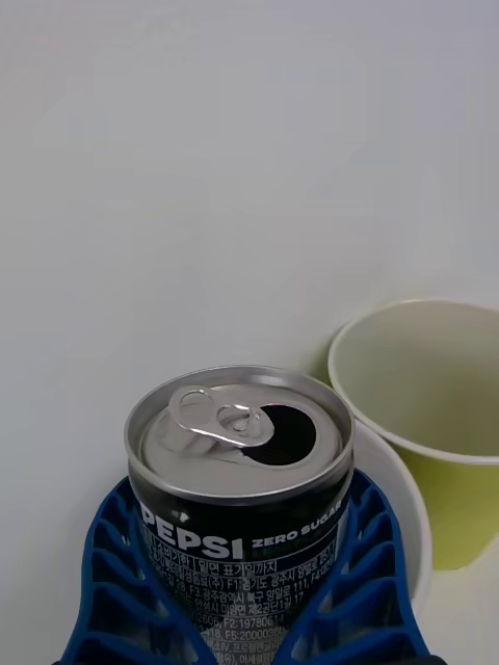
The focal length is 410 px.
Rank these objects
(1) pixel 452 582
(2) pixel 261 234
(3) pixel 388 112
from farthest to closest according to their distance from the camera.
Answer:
(1) pixel 452 582, (3) pixel 388 112, (2) pixel 261 234

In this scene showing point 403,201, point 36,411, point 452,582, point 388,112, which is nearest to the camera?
point 36,411

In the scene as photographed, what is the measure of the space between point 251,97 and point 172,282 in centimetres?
13.8

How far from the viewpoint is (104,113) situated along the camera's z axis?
0.784ft

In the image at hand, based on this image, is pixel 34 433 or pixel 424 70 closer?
pixel 34 433

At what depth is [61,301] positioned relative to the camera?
24.3cm

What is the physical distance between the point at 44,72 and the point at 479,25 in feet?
1.117

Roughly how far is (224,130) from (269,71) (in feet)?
0.175

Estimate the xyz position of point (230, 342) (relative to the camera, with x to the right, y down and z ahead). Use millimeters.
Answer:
(-14, 6, 327)

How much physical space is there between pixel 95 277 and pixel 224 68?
16.0 centimetres

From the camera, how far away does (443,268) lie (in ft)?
1.501

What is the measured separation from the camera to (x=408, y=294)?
449 mm

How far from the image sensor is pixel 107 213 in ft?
0.821

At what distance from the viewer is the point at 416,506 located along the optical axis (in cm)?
26.2

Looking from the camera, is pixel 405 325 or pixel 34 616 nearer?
pixel 34 616

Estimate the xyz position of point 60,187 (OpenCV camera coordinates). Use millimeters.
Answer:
(-109, -86, 236)

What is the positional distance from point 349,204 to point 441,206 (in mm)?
125

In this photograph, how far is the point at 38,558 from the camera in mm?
298

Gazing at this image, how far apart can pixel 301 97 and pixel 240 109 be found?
52mm

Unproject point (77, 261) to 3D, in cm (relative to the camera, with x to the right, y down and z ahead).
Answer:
(-10.3, -4.4, 24.5)

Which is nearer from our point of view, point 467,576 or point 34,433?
point 34,433

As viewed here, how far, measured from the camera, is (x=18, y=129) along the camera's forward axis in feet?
0.725

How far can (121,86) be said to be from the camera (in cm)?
24.0
